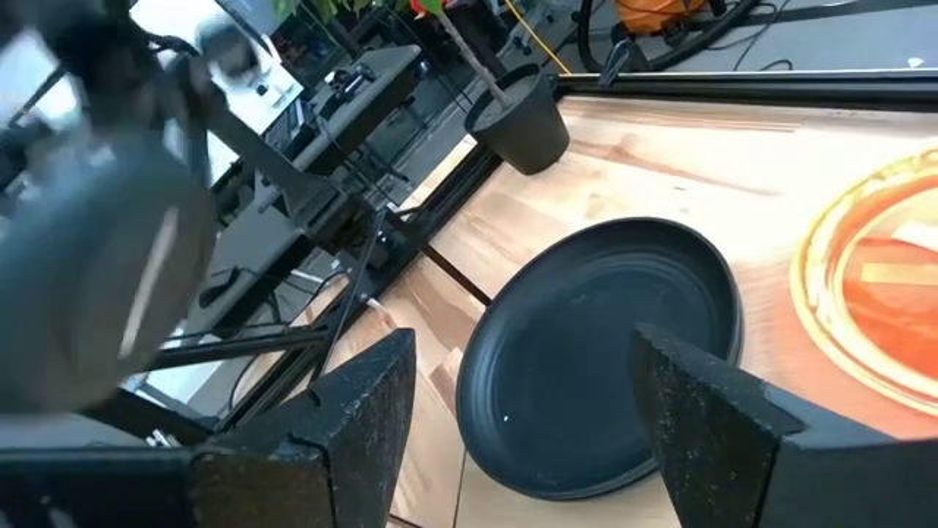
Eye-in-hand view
### What is the lateral distance, with direction, from the gripper tips to the orange plate @ (880, 279)?
A) 195 mm left B) 195 mm right
B

### Along the line the hand is pointing, how far ahead of the fingertips does the orange plate @ (880, 279) lie?
A) 70 mm B) 130 mm
B

